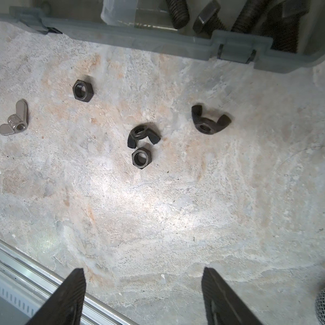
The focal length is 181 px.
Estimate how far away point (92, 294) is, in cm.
30.1
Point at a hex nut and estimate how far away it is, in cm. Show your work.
Pixel: (83, 89)
Edges: (72, 87), (93, 94)
Span in pixels = sqrt((93 - 72)**2 + (94 - 87)**2) = 22 px
Real span ~ 2.6 cm
Distance = focal length * real span / span in pixels = 181 * 2.6 / 22 = 21.4 cm
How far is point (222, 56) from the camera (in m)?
0.14
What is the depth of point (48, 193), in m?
0.28
